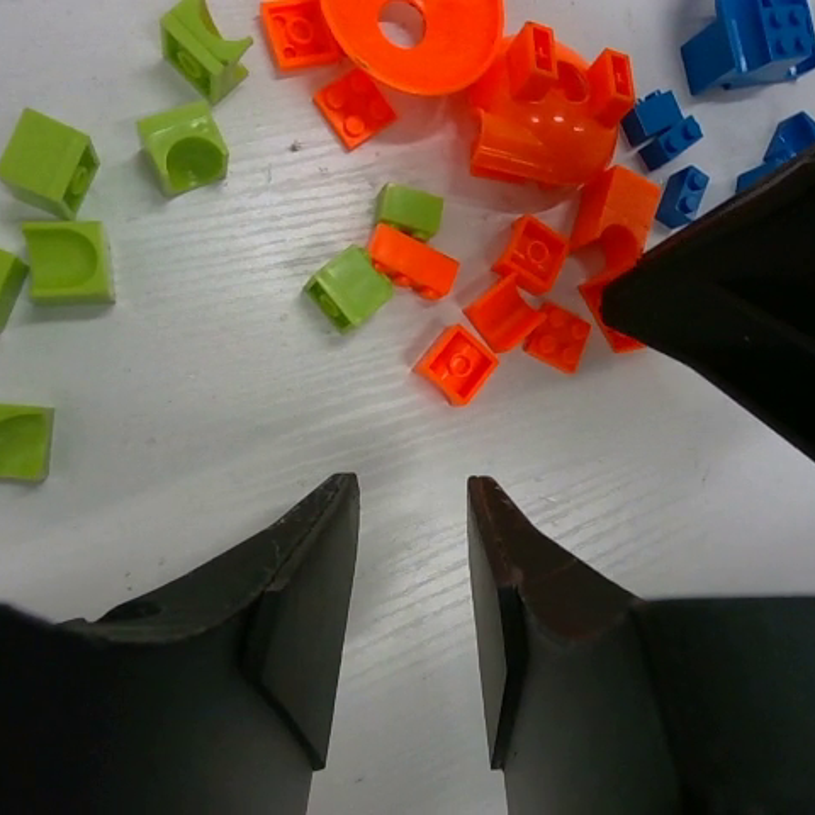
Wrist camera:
<question>Estimate from the photo: is the small orange brick at (354, 106) more than 240 mm from the gripper's fingertips in a straight line?</question>
<answer>No.</answer>
<question>Is the orange square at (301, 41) to the left of the fingers?</question>
<answer>Yes.</answer>
<question>Toward the green brick at (48, 165) in the image: is the orange square moved up or down?</question>
<answer>Down.</answer>
<question>The green brick at (48, 165): which way does the small orange brick at (354, 106) have to move to get there, right or left?</question>
<answer>Left.</answer>
<question>Horizontal direction for moving the orange plate at (449, 60) to the green brick at (48, 165)? (left/right)</question>
<answer>Left.</answer>
